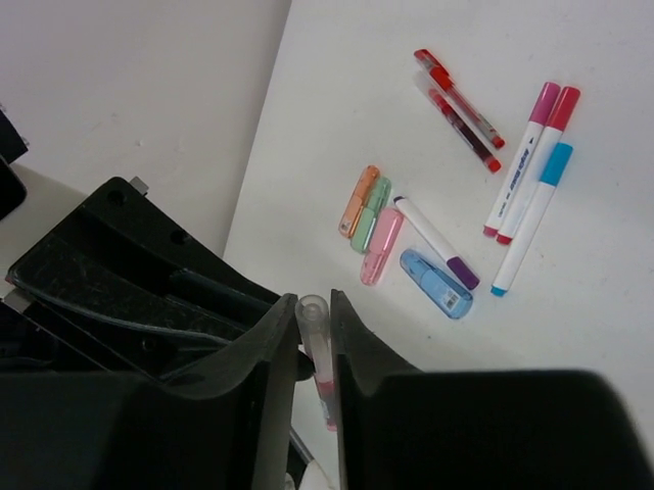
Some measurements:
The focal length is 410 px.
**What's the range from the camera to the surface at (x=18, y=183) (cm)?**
17.5cm

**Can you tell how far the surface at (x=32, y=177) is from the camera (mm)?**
183mm

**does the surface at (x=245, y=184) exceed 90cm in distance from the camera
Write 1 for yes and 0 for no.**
0

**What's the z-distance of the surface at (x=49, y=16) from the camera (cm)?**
51.8cm

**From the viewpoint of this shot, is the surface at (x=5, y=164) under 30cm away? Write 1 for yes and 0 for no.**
1

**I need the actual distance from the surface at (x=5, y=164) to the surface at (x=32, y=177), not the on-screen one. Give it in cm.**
1.6cm

